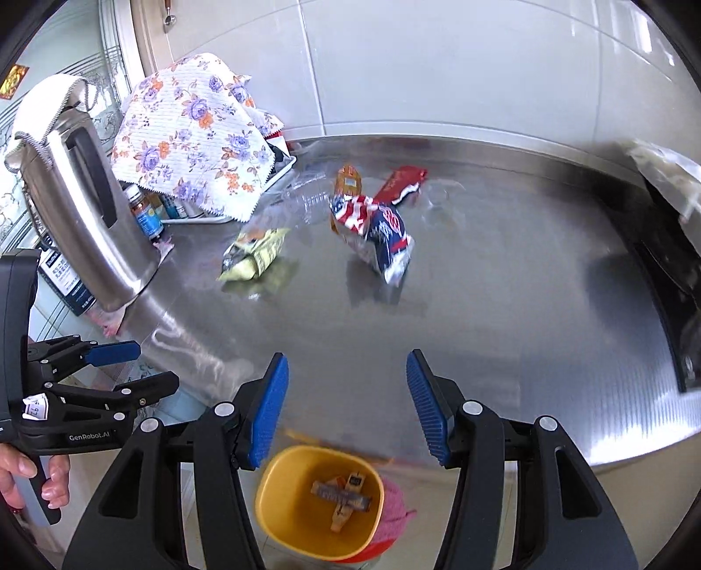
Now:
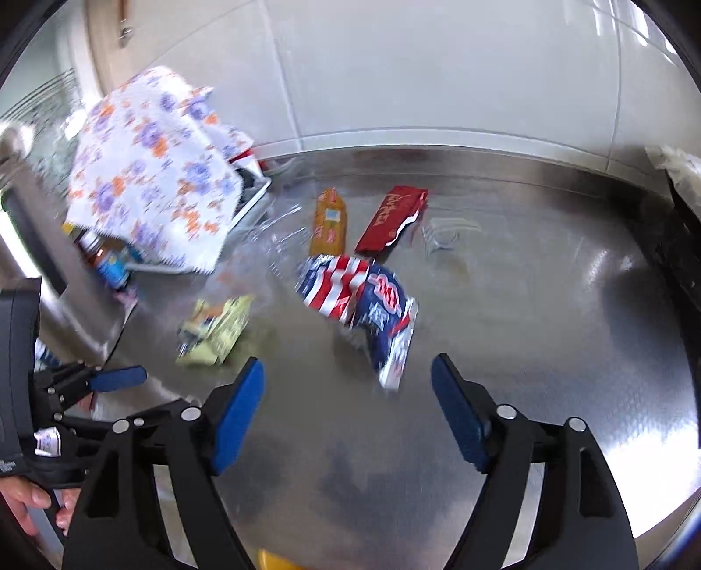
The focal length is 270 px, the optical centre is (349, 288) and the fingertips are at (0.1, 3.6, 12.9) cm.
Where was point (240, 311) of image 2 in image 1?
[277, 238]
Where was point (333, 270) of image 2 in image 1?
[354, 202]
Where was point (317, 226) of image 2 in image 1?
[338, 188]
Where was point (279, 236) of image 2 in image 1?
[306, 196]
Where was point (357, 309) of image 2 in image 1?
[370, 226]
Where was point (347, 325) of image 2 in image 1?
[362, 238]
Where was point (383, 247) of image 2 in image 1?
[390, 204]
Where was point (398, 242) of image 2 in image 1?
[401, 204]
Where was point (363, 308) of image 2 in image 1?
[374, 224]
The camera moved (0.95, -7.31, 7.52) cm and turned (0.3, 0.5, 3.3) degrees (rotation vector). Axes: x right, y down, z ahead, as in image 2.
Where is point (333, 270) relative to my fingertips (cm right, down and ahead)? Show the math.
Match in image 1: (354, 202)
Lens distortion: small
Corrected for the turn = (354, 202) rotated by (-0.3, -0.5, -3.3) degrees = (347, 203)
Parallax in y = 203 - 270 = -67 px
Pixels from centre = 203 - 288 = -85 px
Depth = (focal length · move down - pixels from centre · move ahead) / parallax = (270 · (-7.31) - (-85) · 7.52) / (-67) = (-1973.7 - (-639.2)) / (-67) = -1334.5 / (-67) = 19.9 cm
Right of the camera = (x - centre x) · depth / focal length = (333 - 349) · 19.9 / 270 = -1.2 cm
Down from the camera = (y - centre y) · depth / focal length = (270 - 288) · 19.9 / 270 = -1.3 cm
From the fingertips = (right, down, depth) - fingertips = (-1.2, -1.3, 19.9) - (0.1, 3.6, 12.9) = (-1.3, -4.9, 7.0) cm
Between the fingers? no
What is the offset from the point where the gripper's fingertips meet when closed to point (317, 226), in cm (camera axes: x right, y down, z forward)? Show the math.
Match in image 1: (338, 188)
Lens distortion: too large to triangulate
Depth ≈ 31.4 cm
Right of the camera ≈ -3.8 cm
Down from the camera ≈ -7.4 cm
From the fingertips = (right, down, depth) - fingertips = (-3.8, -7.4, 31.4) - (0.1, 3.6, 12.9) = (-3.9, -11.0, 18.5) cm
Between the fingers? no
